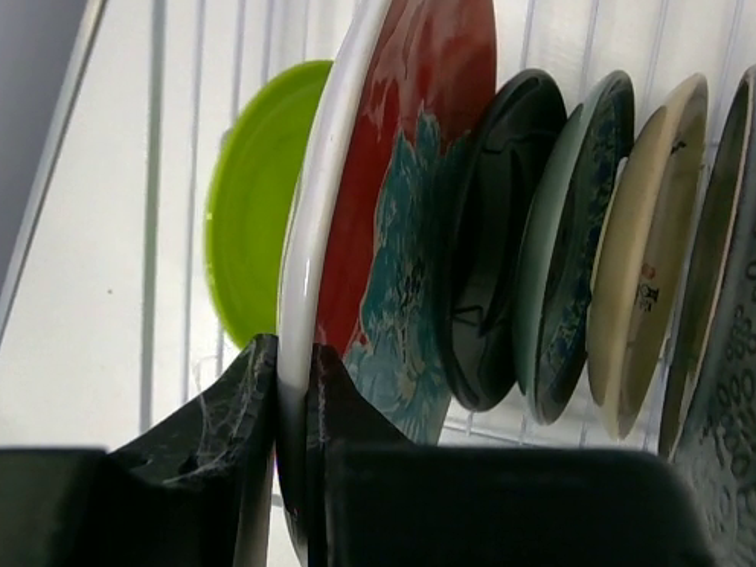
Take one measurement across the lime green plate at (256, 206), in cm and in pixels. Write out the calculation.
Physical size ≈ 11.3 cm
Edge pixels: (226, 333), (282, 72)
Size in the image = √((282 − 226)² + (333 − 72)²) = 267 px
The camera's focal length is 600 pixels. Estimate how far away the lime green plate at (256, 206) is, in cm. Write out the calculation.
Depth = focal length × physical size ÷ size in the image = 600 × 11.3 ÷ 267 = 25.4 cm
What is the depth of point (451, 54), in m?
0.18
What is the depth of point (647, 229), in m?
0.19
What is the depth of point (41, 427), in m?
0.48
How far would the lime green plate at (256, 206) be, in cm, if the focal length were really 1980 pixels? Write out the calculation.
Depth = focal length × physical size ÷ size in the image = 1980 × 11.3 ÷ 267 = 83.8 cm
